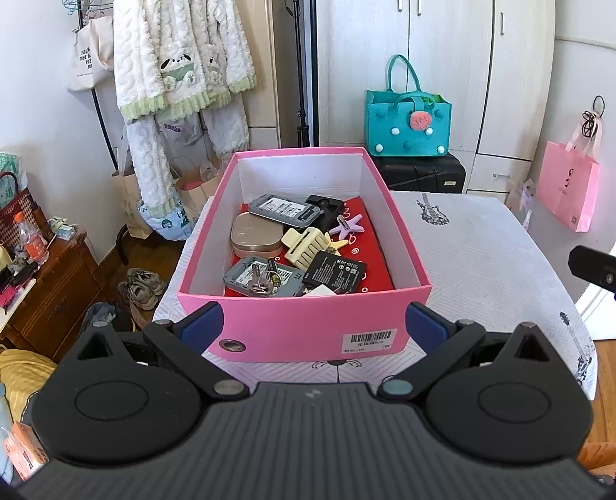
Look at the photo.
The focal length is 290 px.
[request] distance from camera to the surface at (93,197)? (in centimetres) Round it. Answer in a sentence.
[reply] From the lens, the surface at (93,197) is about 107 centimetres away.
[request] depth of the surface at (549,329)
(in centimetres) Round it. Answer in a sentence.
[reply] The depth of the surface at (549,329) is 28 centimetres.
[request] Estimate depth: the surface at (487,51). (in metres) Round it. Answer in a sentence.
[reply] Seen from the camera, the surface at (487,51) lies at a depth of 0.80 metres.
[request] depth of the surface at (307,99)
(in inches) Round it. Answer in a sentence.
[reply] The surface at (307,99) appears at a camera distance of 50 inches.
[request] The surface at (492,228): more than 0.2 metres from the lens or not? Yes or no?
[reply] Yes
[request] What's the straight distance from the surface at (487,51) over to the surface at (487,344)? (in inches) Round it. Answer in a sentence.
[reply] distance from the surface at (487,51) to the surface at (487,344) is roughly 48 inches
